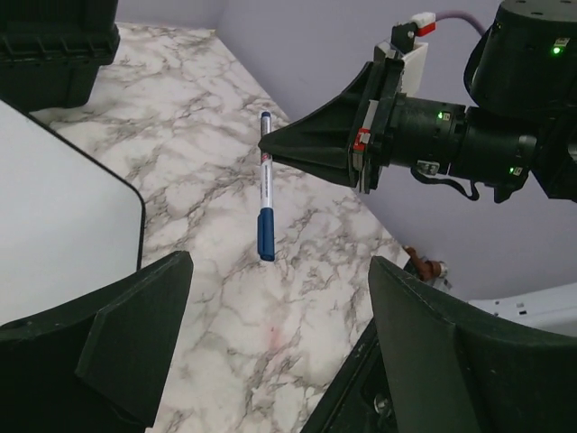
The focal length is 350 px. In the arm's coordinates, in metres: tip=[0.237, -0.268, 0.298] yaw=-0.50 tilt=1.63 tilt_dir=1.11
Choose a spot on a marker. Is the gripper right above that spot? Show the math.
Marker: pixel (265, 236)
Where the gripper would land: (115, 421)
Offset right in the image ≈ 0.033 m
Offset up in the image ≈ 0.086 m
Image right, in the arm's axes = (cos(yaw), sin(yaw)) = (cos(-0.50), sin(-0.50)) = (0.878, -0.479)
Image up, in the arm's axes = (-sin(yaw), cos(yaw)) = (0.479, 0.878)
Move = offset right × image right + offset up × image up = 0.033 × (0.878, -0.479) + 0.086 × (0.479, 0.878) = (0.070, 0.060) m
Target = tip + move = (0.237, -0.268) + (0.070, 0.060) = (0.307, -0.208) m
Distance to move = √(0.070² + 0.060²) = 0.092 m
Lined up (within 0.02 m)? 0.092 ≥ 0.02, so no
